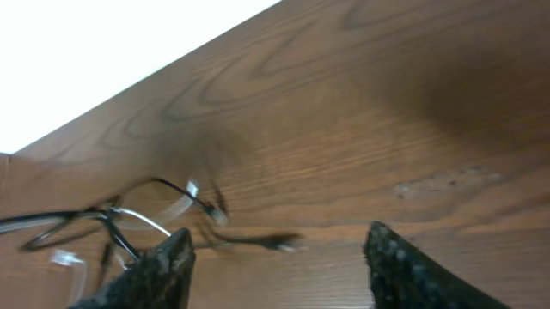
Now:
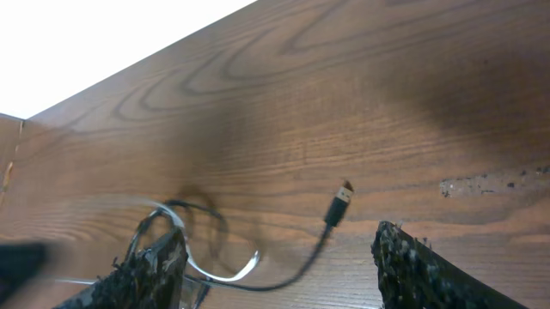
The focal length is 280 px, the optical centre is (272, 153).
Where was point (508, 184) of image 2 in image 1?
[450, 183]
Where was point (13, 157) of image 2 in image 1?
[0, 193]
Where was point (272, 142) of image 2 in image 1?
[248, 160]
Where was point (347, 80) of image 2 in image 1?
[311, 99]
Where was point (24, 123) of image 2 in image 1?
[10, 158]
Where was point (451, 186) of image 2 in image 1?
[405, 189]
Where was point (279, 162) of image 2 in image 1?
[255, 178]
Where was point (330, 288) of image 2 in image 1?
[307, 293]
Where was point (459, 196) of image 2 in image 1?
[412, 197]
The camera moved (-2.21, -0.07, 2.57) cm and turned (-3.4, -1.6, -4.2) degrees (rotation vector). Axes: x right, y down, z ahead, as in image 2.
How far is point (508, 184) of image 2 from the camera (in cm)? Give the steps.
Match in image 1: (450, 183)
Lens distortion: small
With the camera's turn undone = (450, 183) rotated by (3.4, 1.6, 4.2) degrees = (458, 180)
Disparity in x = 458 - 508 = -50 px
Pixels from centre = 458 - 272 = 186 px
Depth = (focal length * move right - pixels from centre * move ahead) / disparity = (280 * (-2.21) - 186 * 2.57) / (-50) = (-618.8 - 478.02) / (-50) = -1096.82 / (-50) = 21.9 cm
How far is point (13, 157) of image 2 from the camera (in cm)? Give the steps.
Match in image 1: (0, 193)
Lens distortion: small
With the camera's turn undone = (0, 193) rotated by (3.4, 1.6, 4.2) degrees = (14, 156)
Disparity in x = 14 - 13 = 1 px, too small to triangulate
Depth by eye ≈ 81.4 cm
